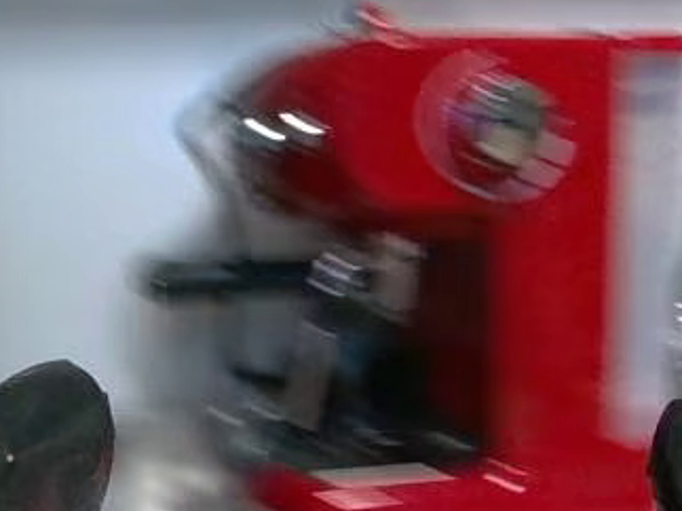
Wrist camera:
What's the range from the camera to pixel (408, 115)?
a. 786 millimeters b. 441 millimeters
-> b. 441 millimeters
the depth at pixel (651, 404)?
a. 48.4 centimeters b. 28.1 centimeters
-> a. 48.4 centimeters
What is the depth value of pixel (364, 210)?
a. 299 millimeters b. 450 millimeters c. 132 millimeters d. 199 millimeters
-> b. 450 millimeters
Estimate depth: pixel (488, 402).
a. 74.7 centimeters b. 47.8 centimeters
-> b. 47.8 centimeters
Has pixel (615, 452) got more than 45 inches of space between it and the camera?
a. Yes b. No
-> b. No
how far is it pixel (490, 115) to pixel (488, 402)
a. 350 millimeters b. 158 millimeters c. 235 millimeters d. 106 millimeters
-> b. 158 millimeters
